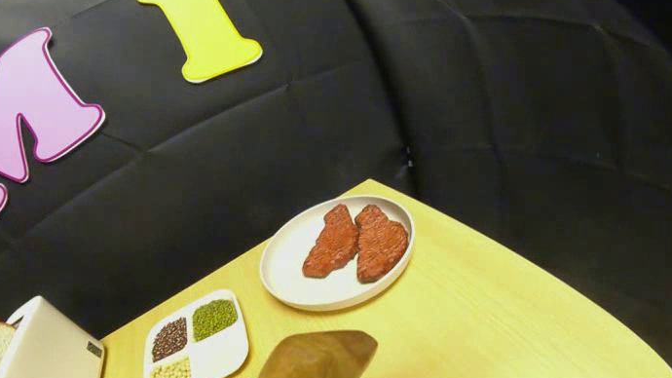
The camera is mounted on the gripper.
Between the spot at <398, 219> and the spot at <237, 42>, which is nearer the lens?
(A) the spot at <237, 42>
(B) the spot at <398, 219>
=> B
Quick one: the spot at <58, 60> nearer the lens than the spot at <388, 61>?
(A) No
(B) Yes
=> B
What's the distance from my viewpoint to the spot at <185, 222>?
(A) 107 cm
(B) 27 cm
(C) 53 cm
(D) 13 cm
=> C
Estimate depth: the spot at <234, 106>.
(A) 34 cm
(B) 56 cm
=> B
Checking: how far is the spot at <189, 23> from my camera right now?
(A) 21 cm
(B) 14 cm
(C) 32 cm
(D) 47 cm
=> D
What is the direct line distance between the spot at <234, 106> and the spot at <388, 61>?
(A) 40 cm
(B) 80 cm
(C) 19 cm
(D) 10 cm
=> A
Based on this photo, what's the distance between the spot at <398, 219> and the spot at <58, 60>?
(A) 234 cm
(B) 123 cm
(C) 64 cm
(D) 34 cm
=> C
